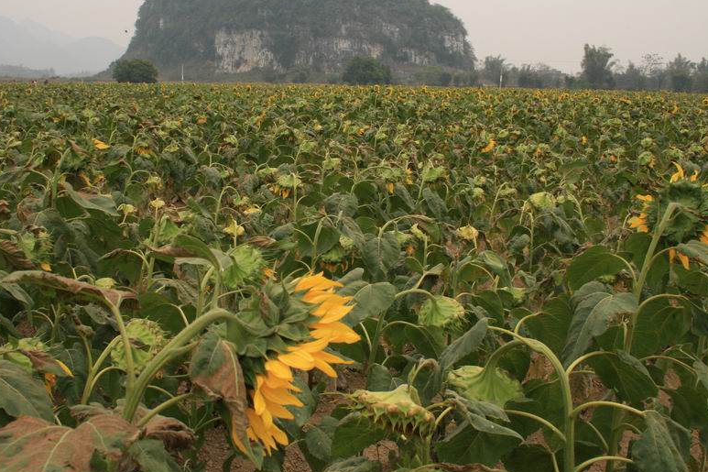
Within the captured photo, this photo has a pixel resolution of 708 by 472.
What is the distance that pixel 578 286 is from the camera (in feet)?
6.68

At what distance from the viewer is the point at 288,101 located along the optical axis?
14.2 metres

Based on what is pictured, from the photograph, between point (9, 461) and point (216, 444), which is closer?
point (9, 461)

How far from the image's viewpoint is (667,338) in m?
1.91

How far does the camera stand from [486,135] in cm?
873

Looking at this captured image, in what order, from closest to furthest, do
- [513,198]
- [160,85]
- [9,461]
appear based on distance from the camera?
[9,461], [513,198], [160,85]

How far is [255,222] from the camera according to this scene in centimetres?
305

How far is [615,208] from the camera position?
5739 mm

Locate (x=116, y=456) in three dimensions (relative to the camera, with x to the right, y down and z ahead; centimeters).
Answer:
(-28, 26, 79)

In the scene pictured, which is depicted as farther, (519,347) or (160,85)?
(160,85)

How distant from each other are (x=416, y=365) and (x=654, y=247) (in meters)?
0.69

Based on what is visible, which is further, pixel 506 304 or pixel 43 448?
pixel 506 304

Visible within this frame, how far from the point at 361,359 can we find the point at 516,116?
11.9 m

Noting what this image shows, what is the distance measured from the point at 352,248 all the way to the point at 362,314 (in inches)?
38.4

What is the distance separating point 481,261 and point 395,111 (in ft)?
37.9

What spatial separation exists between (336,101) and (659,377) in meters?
13.5

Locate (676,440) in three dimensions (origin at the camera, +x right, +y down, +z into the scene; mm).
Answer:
(727, 460, 1535)

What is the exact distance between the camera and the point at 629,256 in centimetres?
230

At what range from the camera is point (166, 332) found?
5.51 feet

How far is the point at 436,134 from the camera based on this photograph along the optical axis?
33.5ft

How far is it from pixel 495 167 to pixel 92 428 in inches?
229

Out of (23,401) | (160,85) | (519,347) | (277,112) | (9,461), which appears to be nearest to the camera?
(9,461)

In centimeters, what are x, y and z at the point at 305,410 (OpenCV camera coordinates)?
(-11, 38, 150)
